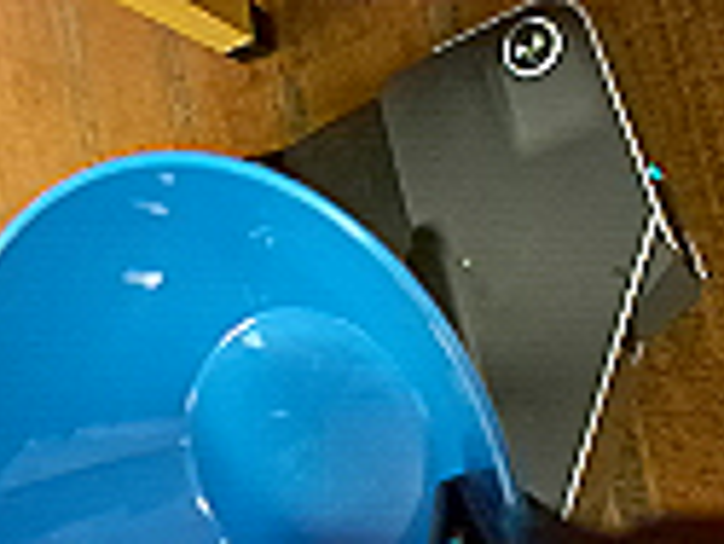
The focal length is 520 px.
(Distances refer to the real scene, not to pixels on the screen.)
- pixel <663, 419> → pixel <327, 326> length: 674 mm
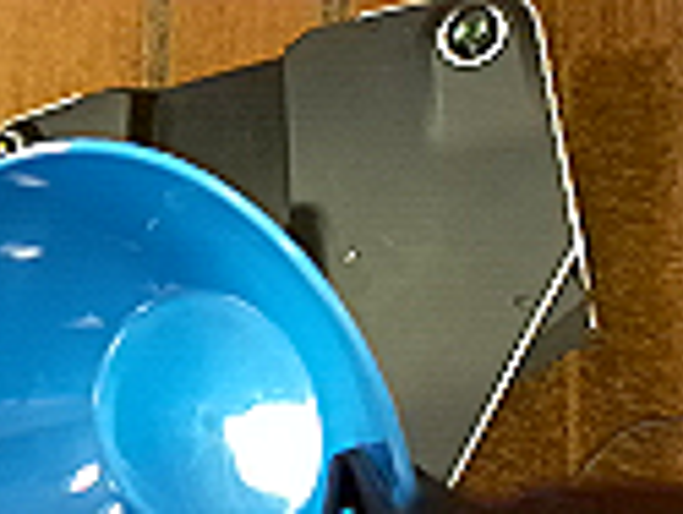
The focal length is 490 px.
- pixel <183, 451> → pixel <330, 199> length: 306 mm
